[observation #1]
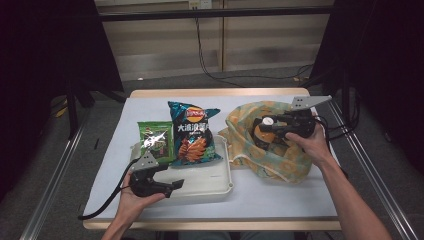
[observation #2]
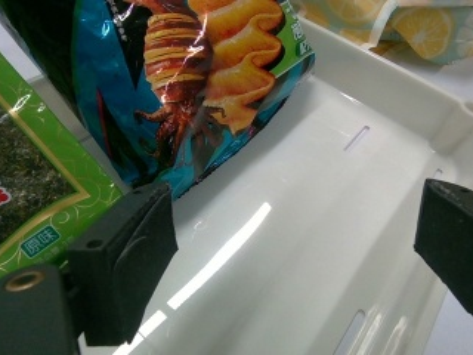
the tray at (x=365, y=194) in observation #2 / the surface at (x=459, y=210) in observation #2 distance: 11.3cm
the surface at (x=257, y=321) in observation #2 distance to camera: 13.9cm
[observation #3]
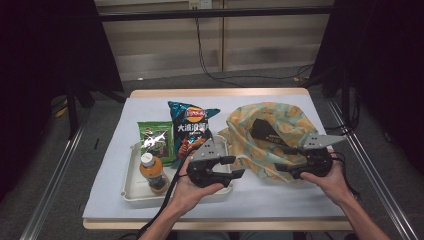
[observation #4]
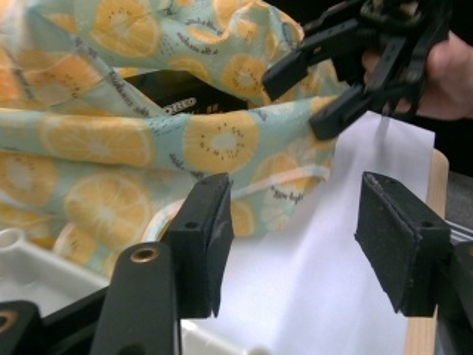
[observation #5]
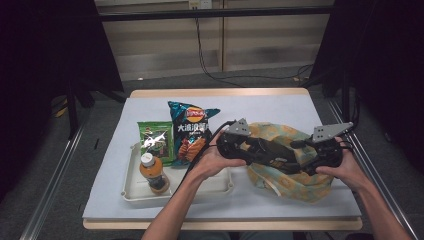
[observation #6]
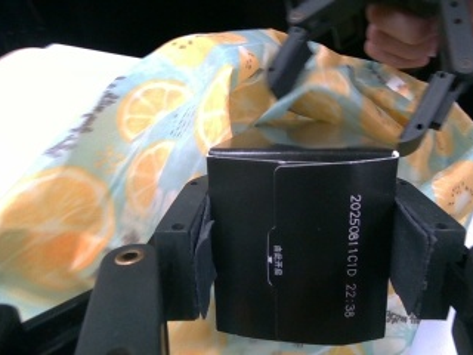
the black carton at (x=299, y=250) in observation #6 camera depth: 8.4cm
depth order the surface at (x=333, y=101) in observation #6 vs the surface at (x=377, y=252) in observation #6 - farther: the surface at (x=333, y=101) in observation #6
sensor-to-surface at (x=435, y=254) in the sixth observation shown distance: 6.8cm
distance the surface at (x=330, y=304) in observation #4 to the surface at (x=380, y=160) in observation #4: 19.0cm
